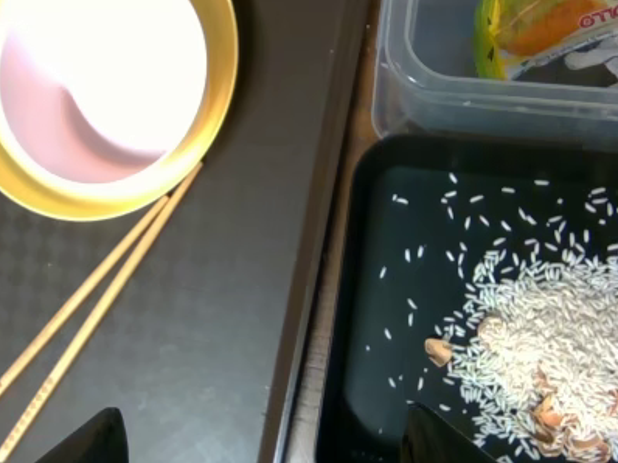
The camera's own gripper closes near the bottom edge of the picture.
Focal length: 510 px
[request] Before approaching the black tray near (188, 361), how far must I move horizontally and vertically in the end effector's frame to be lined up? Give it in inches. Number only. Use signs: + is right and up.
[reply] [-2, -4]
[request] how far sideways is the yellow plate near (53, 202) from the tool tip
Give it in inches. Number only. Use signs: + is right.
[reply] -5
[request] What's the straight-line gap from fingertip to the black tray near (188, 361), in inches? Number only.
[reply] 9
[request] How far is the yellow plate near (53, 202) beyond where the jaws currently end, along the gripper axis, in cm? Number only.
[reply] 22
